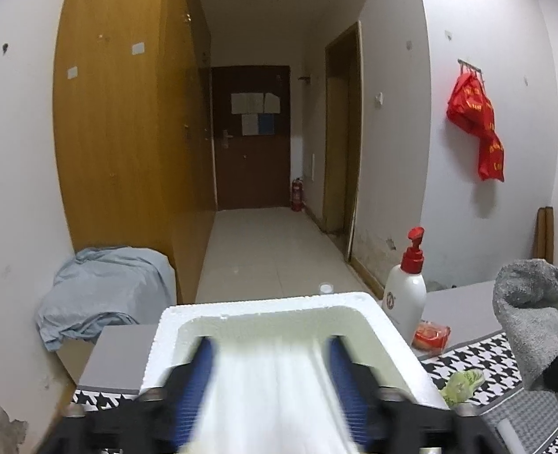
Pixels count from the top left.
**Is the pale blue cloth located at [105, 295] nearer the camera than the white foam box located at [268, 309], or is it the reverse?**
The white foam box is the nearer one.

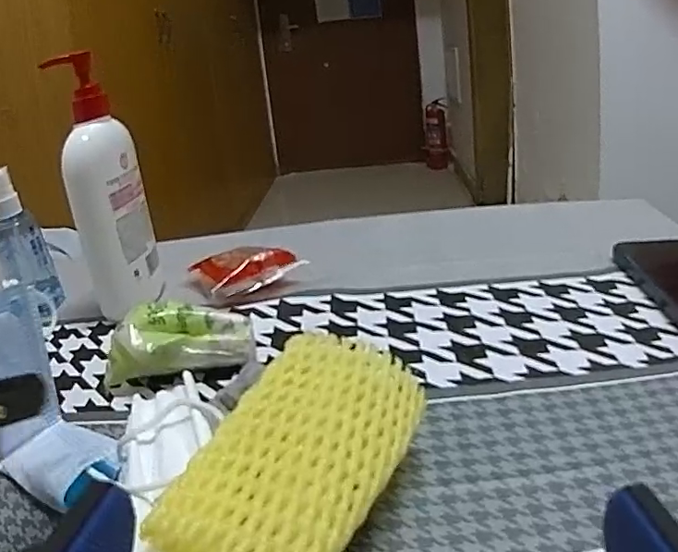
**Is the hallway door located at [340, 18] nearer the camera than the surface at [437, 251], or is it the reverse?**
The surface at [437, 251] is the nearer one.

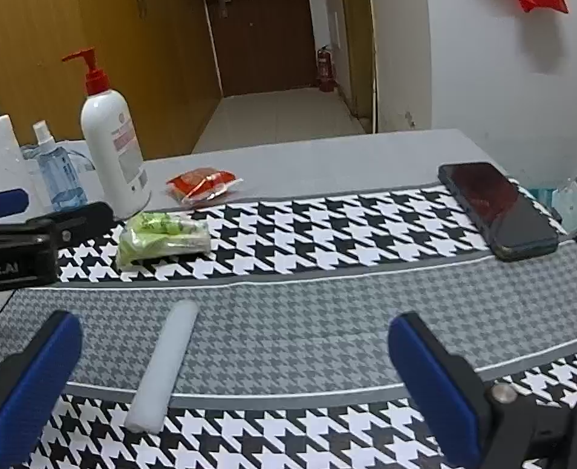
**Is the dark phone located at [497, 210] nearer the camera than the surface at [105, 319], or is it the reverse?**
The surface at [105, 319] is the nearer one.

